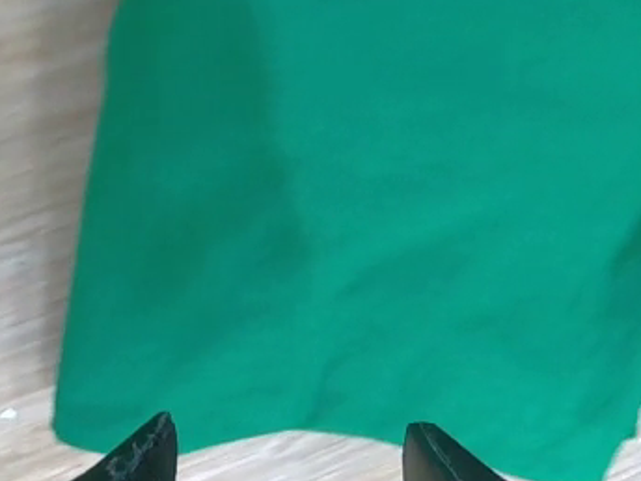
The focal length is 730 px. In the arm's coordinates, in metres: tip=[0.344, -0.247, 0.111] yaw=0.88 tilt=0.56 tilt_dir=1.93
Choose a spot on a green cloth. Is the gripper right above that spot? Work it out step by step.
Green cloth: at (431, 137)
Where the gripper would land: (229, 318)
Offset right in the picture ≈ 0.057 m
Offset up in the picture ≈ 0.049 m
Picture right, in the arm's axes = (cos(yaw), sin(yaw)) = (cos(0.88), sin(0.88)) = (0.637, 0.771)
Picture up, in the arm's axes = (-sin(yaw), cos(yaw)) = (-0.771, 0.637)
Move = offset right × picture right + offset up × picture up = 0.057 × (0.637, 0.771) + 0.049 × (-0.771, 0.637) = (-0.001, 0.075) m
Target = tip + move = (0.344, -0.247) + (-0.001, 0.075) = (0.343, -0.172) m
Distance to move = √((-0.001)² + 0.075²) = 0.075 m
Lined up (within 0.02 m)? 0.075 ≥ 0.02, so no
